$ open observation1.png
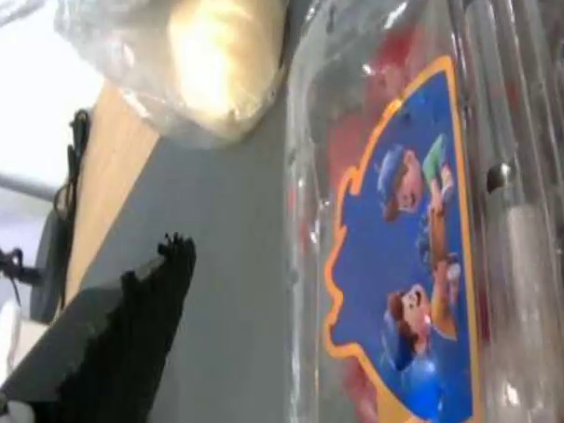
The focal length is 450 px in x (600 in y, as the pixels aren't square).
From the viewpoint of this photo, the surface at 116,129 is 61.1 cm away.
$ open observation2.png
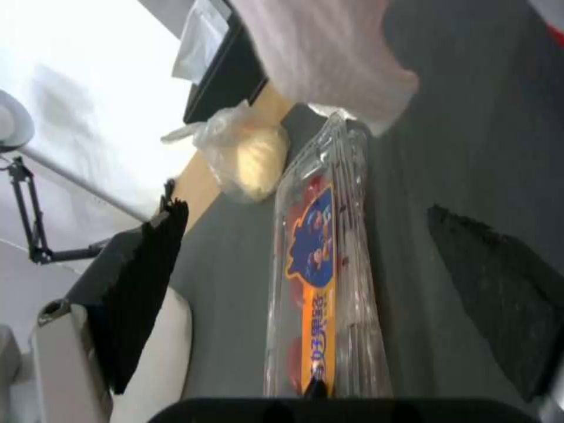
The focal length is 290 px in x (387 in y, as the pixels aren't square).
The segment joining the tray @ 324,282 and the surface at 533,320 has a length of 14.5 cm.
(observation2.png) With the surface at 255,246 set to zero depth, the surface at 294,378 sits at -16.0 cm.
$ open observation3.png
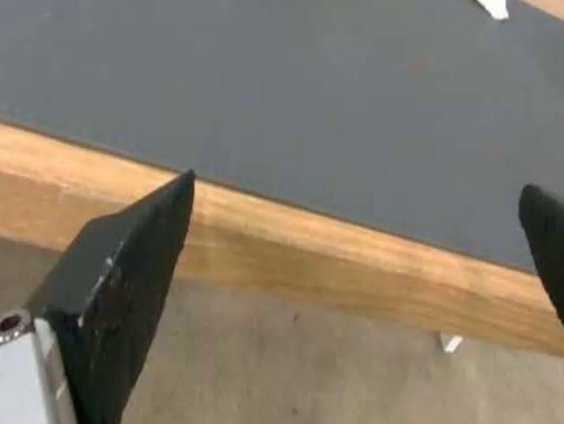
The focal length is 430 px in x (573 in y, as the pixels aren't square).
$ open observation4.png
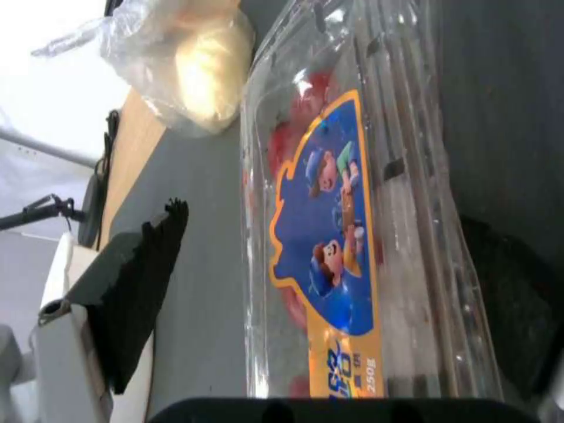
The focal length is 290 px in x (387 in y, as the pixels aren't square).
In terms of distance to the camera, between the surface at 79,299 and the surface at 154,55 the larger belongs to the surface at 154,55.
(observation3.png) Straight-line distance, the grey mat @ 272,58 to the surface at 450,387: 108.6 cm.
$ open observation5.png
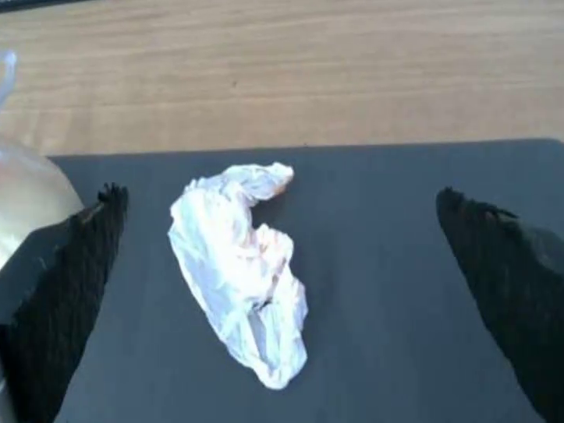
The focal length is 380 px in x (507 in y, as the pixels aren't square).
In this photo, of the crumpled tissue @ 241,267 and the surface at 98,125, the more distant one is the surface at 98,125.
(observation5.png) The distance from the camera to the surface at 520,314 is 9.3 cm.
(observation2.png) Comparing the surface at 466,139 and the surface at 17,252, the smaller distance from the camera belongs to the surface at 466,139.
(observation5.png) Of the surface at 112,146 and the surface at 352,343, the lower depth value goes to the surface at 352,343.
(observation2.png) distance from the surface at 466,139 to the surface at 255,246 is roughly 24.4 cm
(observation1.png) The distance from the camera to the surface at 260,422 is 22.0 cm.
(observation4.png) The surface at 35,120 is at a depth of 72.6 cm.
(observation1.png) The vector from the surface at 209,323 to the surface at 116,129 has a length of 38.8 cm.
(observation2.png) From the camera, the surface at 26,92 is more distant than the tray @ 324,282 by 52.7 cm.
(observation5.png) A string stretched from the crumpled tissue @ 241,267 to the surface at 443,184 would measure 13.7 cm.
